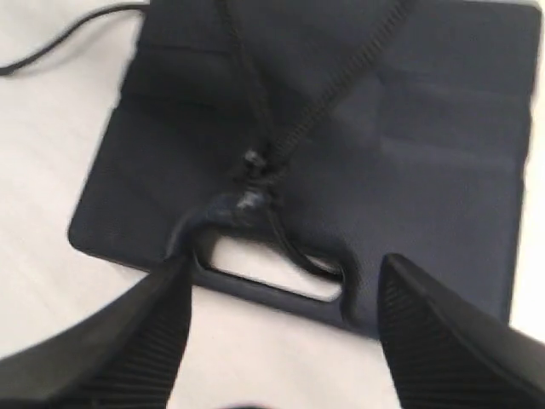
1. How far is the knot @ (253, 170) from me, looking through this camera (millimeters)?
245 mm
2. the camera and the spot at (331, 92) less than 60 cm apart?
yes
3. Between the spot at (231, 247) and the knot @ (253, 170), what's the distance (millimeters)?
80 mm
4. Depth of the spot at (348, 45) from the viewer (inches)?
10.5 in
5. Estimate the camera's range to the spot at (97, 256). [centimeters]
26.5 cm
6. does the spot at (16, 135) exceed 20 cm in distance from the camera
yes
